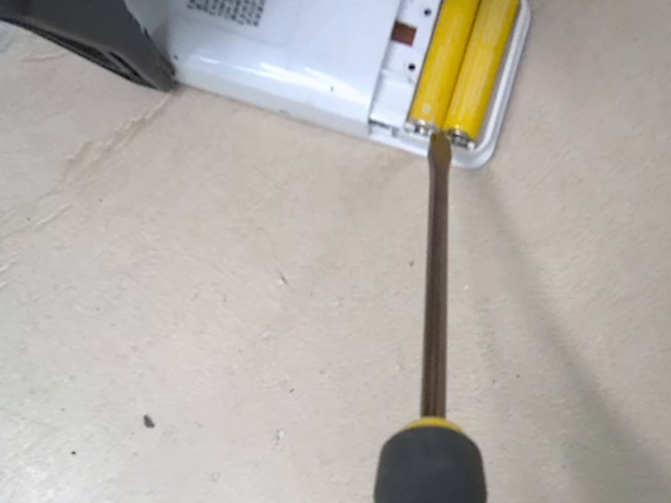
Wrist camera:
Input: Does the spot at (566,115) lie beyond 50 centimetres of the camera? Answer yes or no.
Output: No.
Input: Based on this photo, what's the distance between the spot at (645,279) and the spot at (388,362) (cm)?
Output: 8 centimetres.
Input: Any idea how far the spot at (266,322) is from the spot at (566,115) (cm)?
Output: 11 centimetres.
Input: If I'm looking through this camera, how far away is the spot at (359,19) (cm)?
Output: 21 centimetres.
